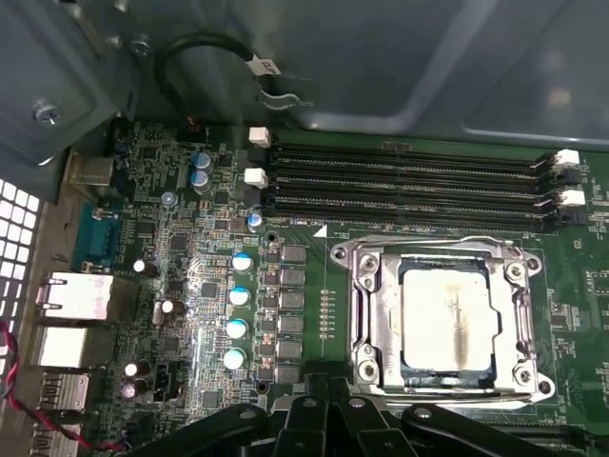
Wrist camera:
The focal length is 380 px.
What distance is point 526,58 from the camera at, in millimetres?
Around 139 millimetres.
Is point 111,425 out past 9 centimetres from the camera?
Yep.
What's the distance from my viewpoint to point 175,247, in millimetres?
Around 175 millimetres.
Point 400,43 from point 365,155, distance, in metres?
Around 0.060 metres.
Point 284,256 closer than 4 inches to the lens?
Nope.
